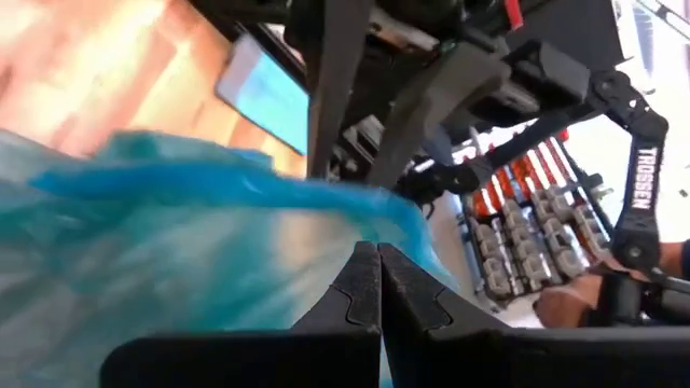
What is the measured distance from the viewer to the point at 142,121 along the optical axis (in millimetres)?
306

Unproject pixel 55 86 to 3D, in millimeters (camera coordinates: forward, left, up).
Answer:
(258, 218, 83)

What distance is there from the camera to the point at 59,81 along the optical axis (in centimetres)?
26.2

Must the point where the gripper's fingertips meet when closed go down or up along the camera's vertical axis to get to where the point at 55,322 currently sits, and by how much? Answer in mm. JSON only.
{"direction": "down", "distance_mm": 50}

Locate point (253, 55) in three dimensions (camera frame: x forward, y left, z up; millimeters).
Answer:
(436, 117, 178)

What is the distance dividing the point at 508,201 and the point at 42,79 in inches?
140.78

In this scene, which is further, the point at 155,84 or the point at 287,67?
the point at 287,67

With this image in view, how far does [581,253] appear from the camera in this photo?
2.620 meters

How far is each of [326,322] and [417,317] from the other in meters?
0.017

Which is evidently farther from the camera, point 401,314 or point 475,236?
point 475,236

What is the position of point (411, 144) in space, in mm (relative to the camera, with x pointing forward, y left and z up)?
(149, -27, 23)

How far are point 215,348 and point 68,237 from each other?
22.8cm

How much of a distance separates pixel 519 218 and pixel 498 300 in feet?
2.507

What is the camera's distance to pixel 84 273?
0.664 feet

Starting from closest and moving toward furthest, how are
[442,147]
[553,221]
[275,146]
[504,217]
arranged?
[275,146] < [442,147] < [553,221] < [504,217]

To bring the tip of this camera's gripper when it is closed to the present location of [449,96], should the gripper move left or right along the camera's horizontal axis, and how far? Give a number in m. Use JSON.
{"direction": "right", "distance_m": 0.033}

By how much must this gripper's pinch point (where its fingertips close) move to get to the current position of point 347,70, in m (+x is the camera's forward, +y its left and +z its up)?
(0.024, 0.010, 0.068)

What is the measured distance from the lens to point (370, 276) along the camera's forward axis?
0.258ft

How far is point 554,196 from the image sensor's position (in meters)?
2.980

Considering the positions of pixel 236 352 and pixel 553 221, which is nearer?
pixel 236 352

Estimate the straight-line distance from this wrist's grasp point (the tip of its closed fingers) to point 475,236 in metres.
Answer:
3.522

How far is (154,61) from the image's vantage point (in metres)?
0.342

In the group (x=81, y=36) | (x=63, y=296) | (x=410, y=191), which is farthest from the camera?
(x=410, y=191)

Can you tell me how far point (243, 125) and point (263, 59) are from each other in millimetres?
100

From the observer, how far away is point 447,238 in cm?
313.7

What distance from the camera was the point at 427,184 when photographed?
666 mm

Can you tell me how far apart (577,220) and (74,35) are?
3.159 metres
